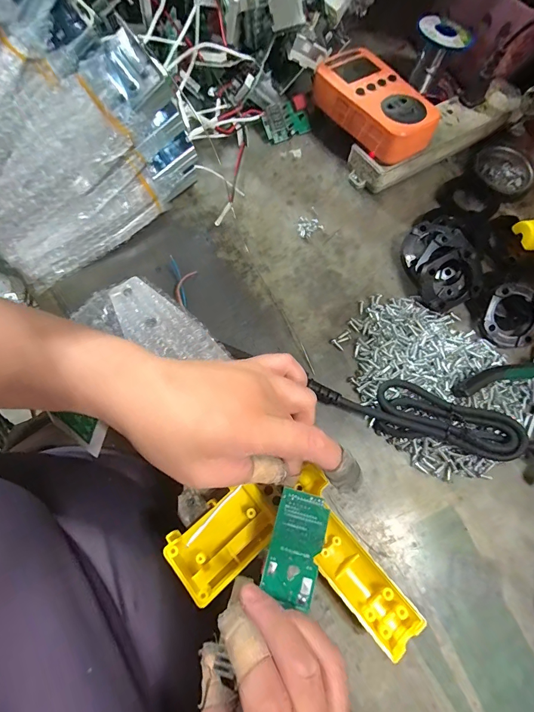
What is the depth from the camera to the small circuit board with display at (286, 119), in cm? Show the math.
Edges: (263, 128), (307, 112)
True span parallel to the image plane ≈ 5.1 cm
Apparent span = √((307 - 263)² + (128 - 112)²) = 47 px
Focal length ≈ 340 px
Distance = focal length · true span / apparent span = 340 · 5.1 / 47 = 36.9 cm
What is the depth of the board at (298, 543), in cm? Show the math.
Edges: (308, 494), (284, 607)
True span parallel to the image plane ≈ 7.4 cm
Apparent span = √((308 - 284)² + (607 - 494)²) = 116 px
Distance = focal length · true span / apparent span = 340 · 7.4 / 116 = 21.7 cm
